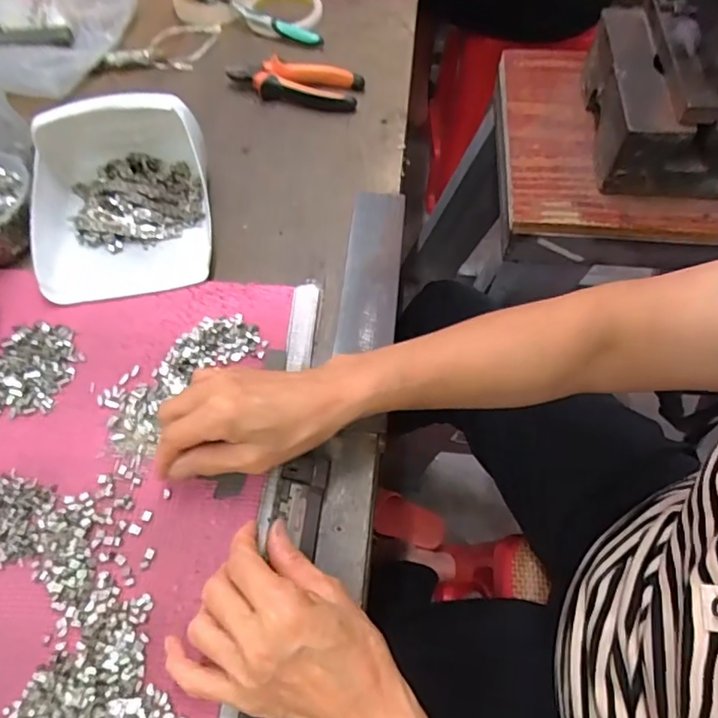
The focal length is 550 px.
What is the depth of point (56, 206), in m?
0.446
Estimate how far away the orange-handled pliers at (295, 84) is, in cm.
61.2
